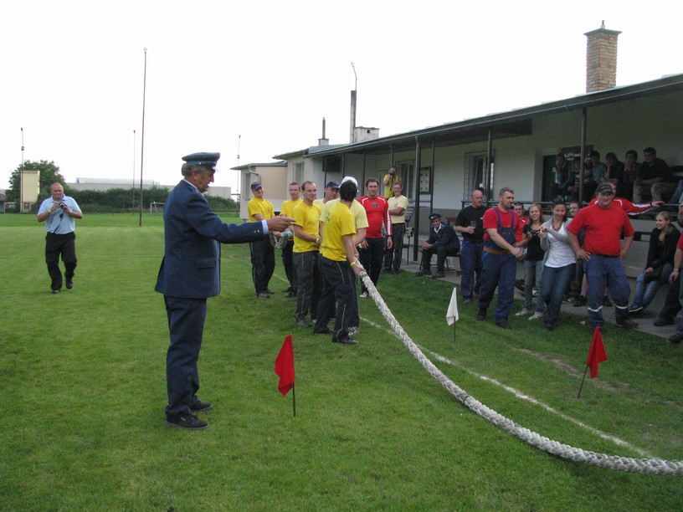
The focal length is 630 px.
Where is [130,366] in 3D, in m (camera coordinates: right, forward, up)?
(-2.25, 6.77, -1.17)

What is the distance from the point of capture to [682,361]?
7234 mm

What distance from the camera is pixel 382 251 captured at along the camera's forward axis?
10.9 m

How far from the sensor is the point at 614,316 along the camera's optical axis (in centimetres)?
958

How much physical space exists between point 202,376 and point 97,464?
213 cm

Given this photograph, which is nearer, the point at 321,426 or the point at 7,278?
the point at 321,426

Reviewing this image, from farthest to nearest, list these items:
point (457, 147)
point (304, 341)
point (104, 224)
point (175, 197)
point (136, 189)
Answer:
point (136, 189), point (104, 224), point (457, 147), point (304, 341), point (175, 197)

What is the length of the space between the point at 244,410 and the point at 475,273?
8326 millimetres

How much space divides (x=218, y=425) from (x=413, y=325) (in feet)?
14.8

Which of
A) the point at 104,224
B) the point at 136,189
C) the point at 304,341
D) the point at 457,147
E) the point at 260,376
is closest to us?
the point at 260,376

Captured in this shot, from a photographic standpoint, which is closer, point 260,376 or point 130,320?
point 260,376

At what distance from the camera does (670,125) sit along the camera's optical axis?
12.3m

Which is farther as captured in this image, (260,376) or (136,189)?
(136,189)

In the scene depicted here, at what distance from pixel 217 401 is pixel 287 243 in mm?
6143

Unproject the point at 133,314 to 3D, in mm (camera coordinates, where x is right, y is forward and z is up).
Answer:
(-3202, 9766, -895)

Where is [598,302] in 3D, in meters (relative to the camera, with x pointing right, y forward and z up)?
(3.40, 8.41, -0.62)

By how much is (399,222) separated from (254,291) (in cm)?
433

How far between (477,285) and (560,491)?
25.3 ft

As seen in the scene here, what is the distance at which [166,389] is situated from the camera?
596 centimetres

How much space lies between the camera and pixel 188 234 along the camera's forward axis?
491cm

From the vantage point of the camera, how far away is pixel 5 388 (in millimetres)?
5930

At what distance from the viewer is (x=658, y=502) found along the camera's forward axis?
3.90m

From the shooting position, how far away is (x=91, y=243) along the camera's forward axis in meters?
24.3
